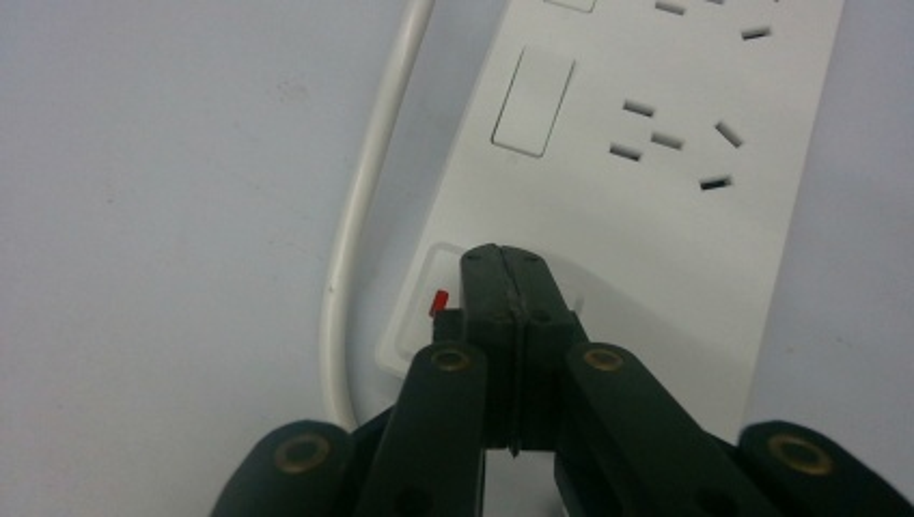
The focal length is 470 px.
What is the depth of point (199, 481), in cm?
12.8
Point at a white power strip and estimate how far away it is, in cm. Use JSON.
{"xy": [626, 158], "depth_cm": 11.5}
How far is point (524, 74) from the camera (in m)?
0.12
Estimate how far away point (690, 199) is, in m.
0.11
